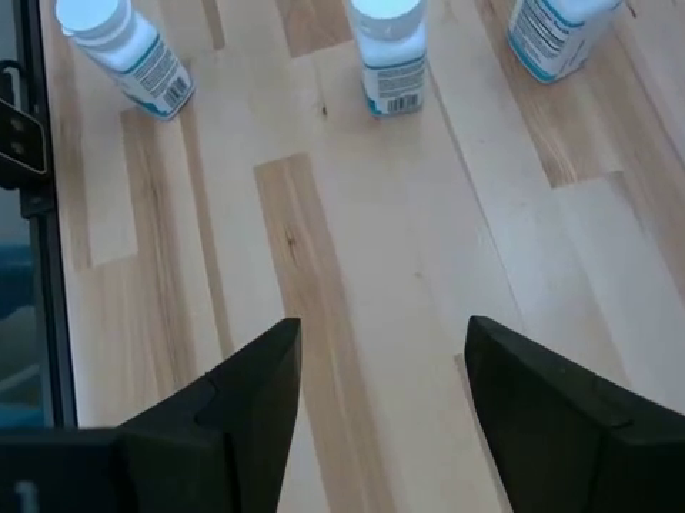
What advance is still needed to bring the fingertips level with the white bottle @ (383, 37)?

17.1 cm

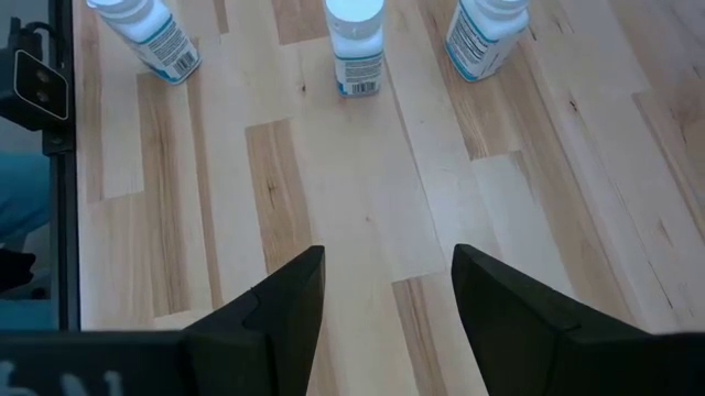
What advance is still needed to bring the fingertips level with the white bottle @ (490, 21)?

18.5 cm

